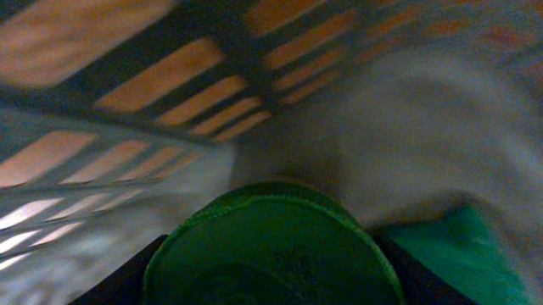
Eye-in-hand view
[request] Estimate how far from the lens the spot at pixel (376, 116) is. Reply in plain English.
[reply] That's 14.2 cm.
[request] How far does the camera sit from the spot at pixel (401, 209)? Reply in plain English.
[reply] The depth is 14.1 cm.
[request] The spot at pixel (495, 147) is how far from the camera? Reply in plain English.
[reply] The camera is 13.5 cm from the spot at pixel (495, 147).
